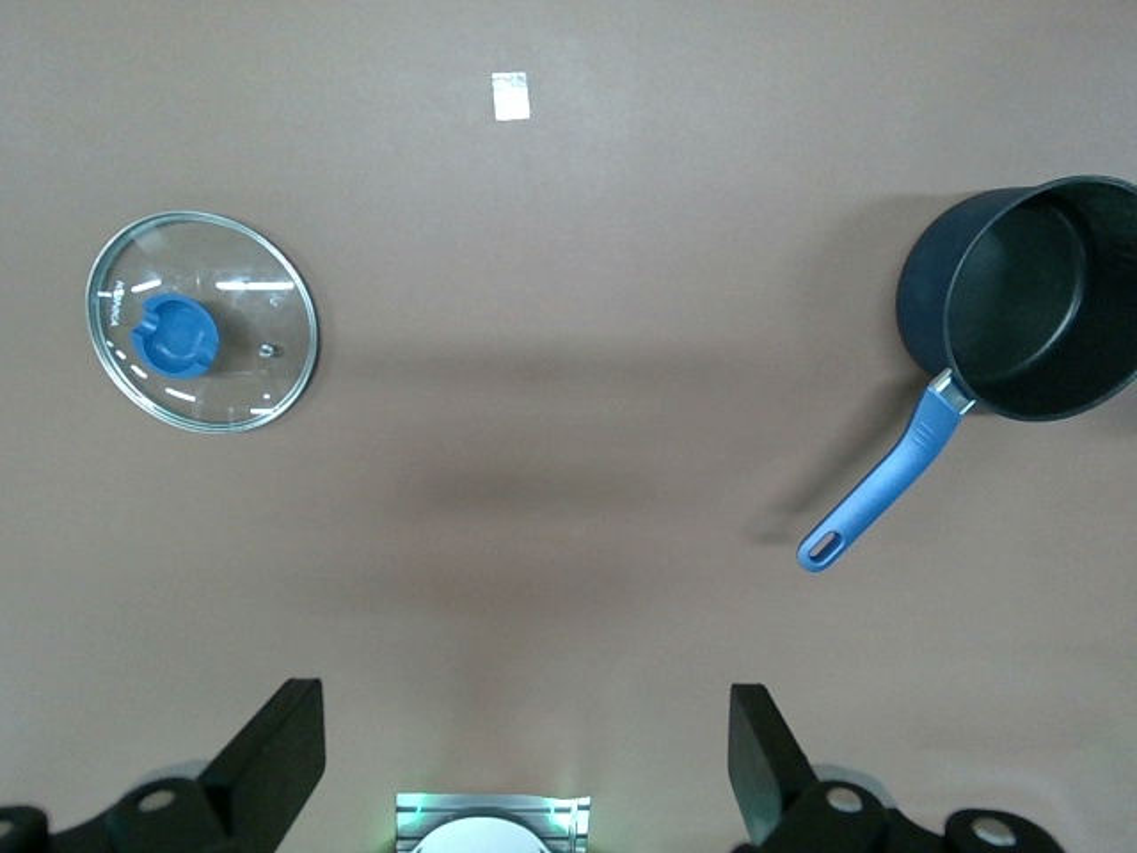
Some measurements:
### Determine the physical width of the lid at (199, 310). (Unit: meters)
Measured across, the lid at (199, 310) comes to 0.171 meters.

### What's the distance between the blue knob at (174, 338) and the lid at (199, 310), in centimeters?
The blue knob at (174, 338) and the lid at (199, 310) sit about 3.1 centimeters from each other.

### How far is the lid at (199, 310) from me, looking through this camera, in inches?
The range from the camera to the lid at (199, 310) is 18.9 inches.

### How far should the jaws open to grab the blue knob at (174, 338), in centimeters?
Measured across, the blue knob at (174, 338) comes to 5.5 centimeters.

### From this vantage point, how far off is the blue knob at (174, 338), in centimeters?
In this image, the depth of the blue knob at (174, 338) is roughly 48.9 centimeters.

